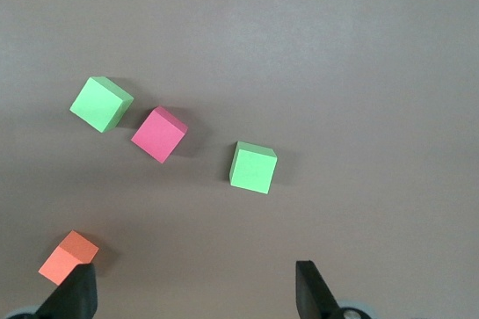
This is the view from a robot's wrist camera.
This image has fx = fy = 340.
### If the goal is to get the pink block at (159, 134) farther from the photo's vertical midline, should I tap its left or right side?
right

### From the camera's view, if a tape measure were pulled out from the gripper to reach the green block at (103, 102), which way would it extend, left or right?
left

